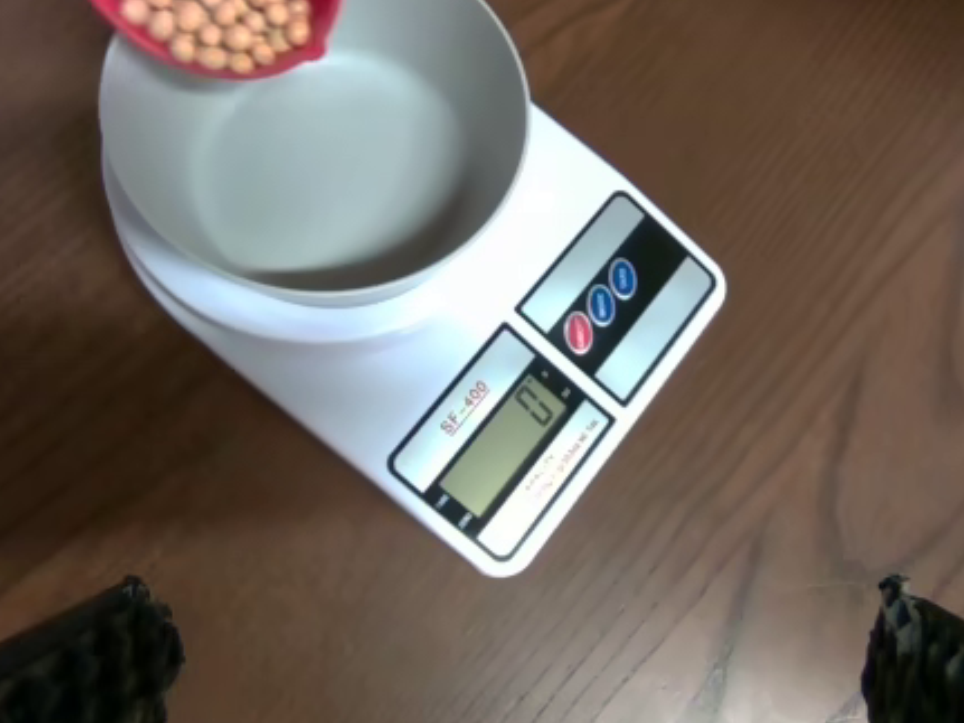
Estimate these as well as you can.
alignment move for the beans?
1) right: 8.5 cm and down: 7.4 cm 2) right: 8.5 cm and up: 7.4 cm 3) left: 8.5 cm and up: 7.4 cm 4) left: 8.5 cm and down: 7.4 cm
3)
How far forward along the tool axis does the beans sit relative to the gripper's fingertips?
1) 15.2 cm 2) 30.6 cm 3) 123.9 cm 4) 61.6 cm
1)
